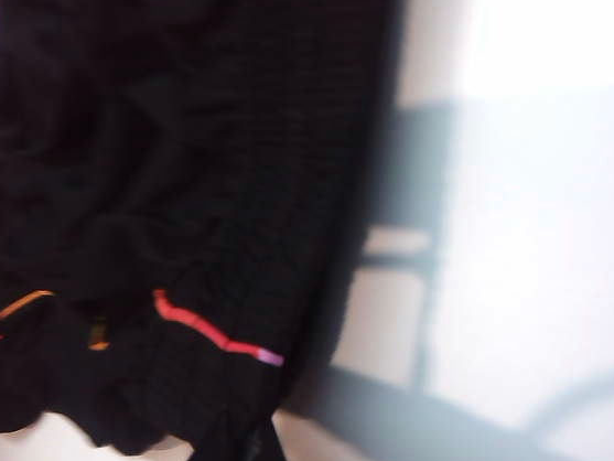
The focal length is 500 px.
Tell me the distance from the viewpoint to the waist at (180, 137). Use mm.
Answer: 146 millimetres.
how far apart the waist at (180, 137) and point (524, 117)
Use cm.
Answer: 9.3 centimetres.
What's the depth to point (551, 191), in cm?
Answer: 8.9 centimetres.
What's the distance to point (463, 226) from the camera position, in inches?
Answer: 4.0 inches.
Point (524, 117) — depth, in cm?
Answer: 9.2 centimetres.
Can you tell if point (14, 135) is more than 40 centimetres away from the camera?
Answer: No.
